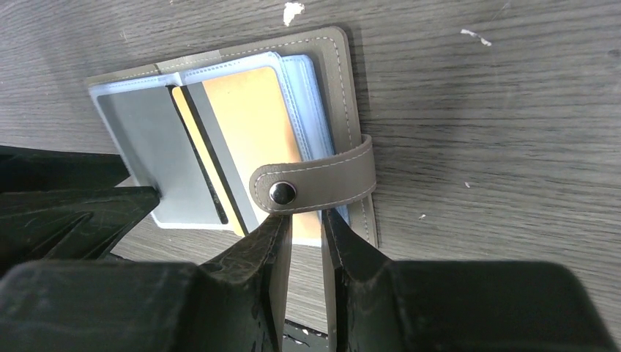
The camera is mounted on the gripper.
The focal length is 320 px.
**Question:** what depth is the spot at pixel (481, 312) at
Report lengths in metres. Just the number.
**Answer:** 0.032

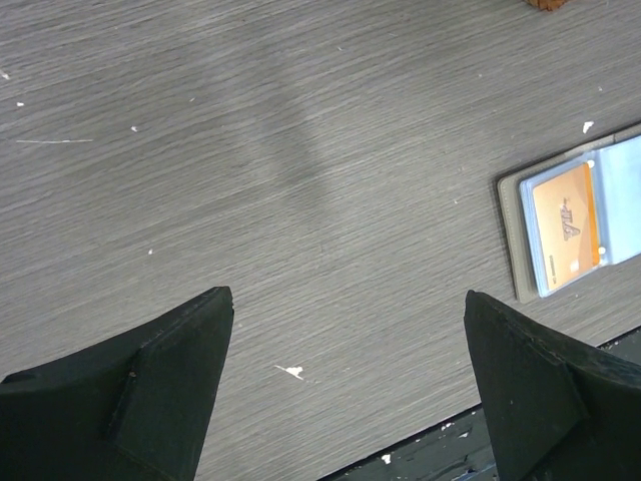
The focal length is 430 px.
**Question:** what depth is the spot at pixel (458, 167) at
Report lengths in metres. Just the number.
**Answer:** 0.296

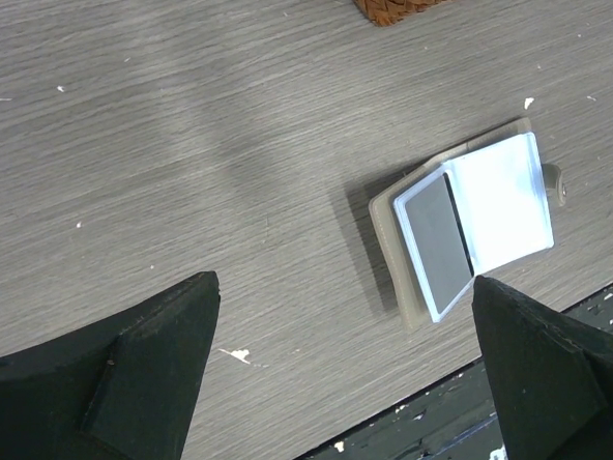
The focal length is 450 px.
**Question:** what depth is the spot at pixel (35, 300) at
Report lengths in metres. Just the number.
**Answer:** 0.267

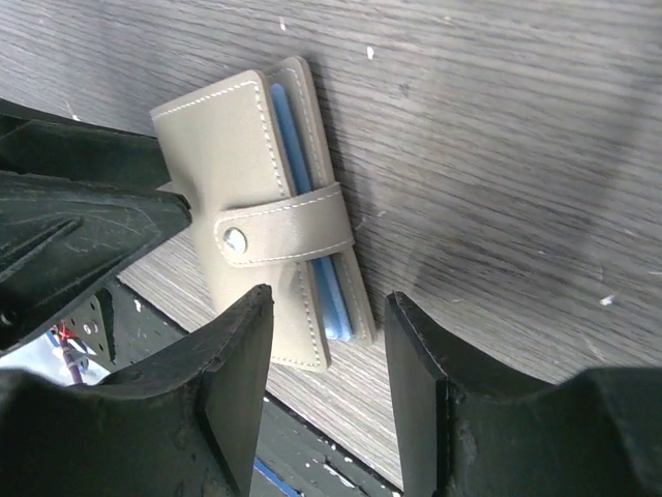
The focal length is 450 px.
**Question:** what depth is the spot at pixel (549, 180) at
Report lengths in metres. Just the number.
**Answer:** 0.114

